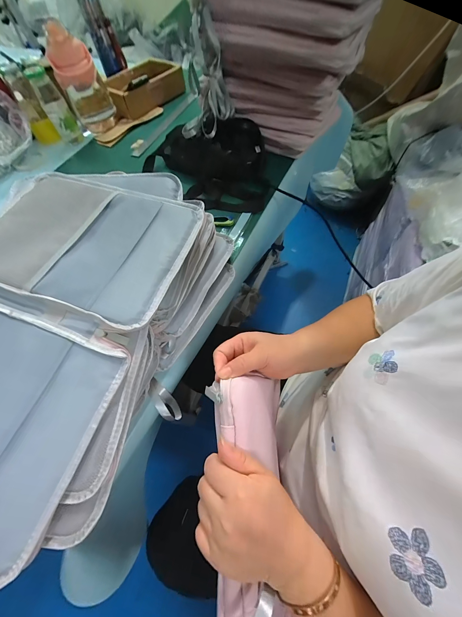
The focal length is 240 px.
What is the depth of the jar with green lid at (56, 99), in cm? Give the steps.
Endpoints: (30, 65), (76, 142)
Actual size ≈ 24.4 cm
Size in the image = √((76 - 30)² + (142 - 65)²) = 90 px
Depth = focal length · actual size / size in the image = 240 · 24.4 / 90 = 65.1 cm
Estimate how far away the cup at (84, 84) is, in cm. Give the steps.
Endpoints: (50, 20), (106, 132)
Actual size ≈ 32.9 cm
Size in the image = √((106 - 50)² + (132 - 20)²) = 125 px
Depth = focal length · actual size / size in the image = 240 · 32.9 / 125 = 63.2 cm
